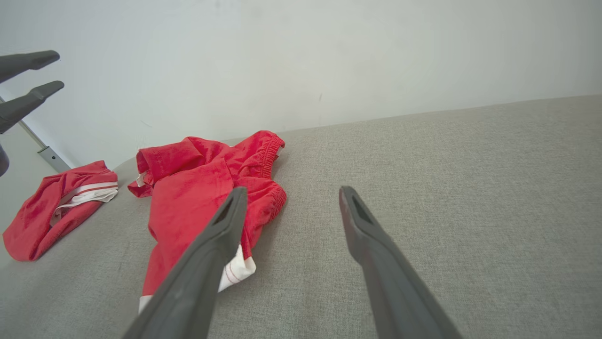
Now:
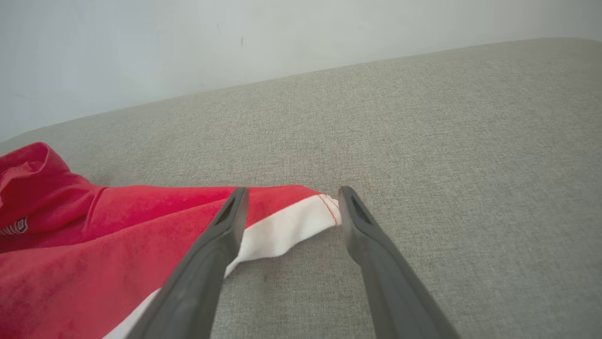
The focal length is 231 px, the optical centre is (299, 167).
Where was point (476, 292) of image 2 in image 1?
[510, 252]
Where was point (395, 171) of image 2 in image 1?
[449, 180]
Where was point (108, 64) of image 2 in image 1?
[220, 108]
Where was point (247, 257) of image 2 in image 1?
hidden
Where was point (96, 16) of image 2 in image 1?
[222, 76]
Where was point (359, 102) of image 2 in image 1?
[419, 137]
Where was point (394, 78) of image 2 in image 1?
[447, 123]
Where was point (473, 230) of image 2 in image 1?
[509, 217]
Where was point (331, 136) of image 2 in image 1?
[398, 158]
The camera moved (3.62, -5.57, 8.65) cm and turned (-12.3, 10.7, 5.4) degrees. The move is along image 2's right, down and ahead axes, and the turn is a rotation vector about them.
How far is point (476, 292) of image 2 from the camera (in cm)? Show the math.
In image 1: (510, 252)
Lens distortion: too large to triangulate
Depth by eye ≈ 11.8 cm
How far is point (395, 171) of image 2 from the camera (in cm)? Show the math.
In image 1: (449, 180)
Lens distortion: small
Without the rotation = (449, 180) rotated by (12.3, -10.7, -5.4) degrees = (394, 120)
Shift in y = 120 - 171 = -51 px
Pixels from centre = 120 - 167 = -47 px
Depth = (focal length × move down - pixels from centre × move ahead) / shift = (231 × (-5.57) - (-47) × 8.65) / (-51) = (-1286.67 - (-406.55)) / (-51) = -880.12 / (-51) = 17.3 cm
